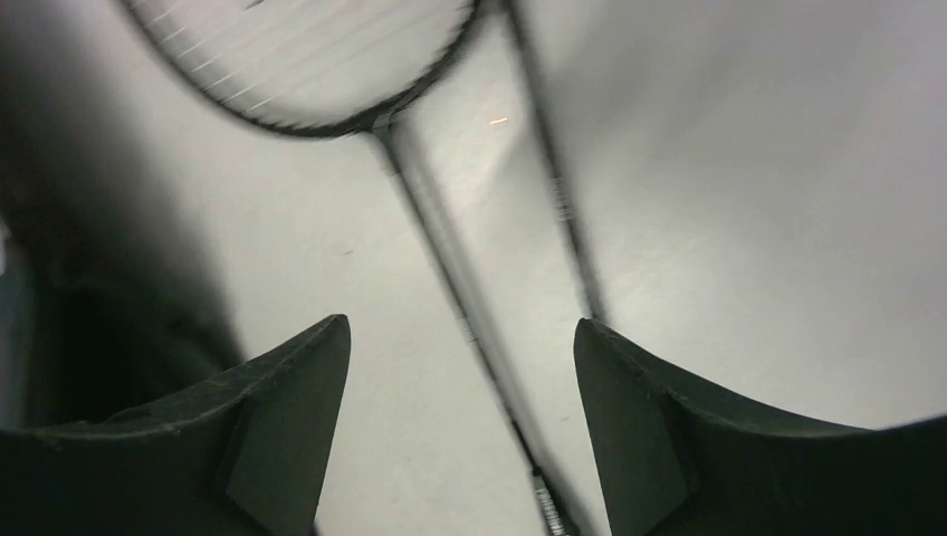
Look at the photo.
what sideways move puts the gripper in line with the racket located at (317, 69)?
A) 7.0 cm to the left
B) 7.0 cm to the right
A
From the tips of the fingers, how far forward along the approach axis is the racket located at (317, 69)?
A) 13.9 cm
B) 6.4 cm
A
